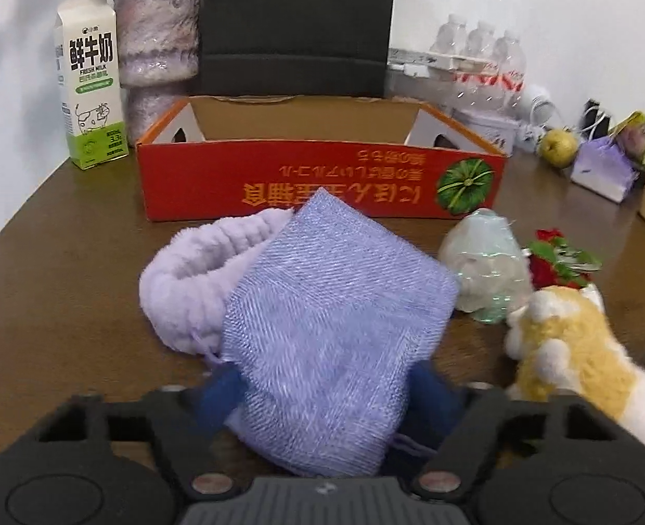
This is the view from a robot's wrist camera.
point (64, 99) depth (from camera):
38.4 centimetres
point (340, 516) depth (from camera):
5.0 centimetres
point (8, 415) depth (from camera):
14.5 centimetres
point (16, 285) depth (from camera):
23.3 centimetres
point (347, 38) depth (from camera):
46.2 centimetres
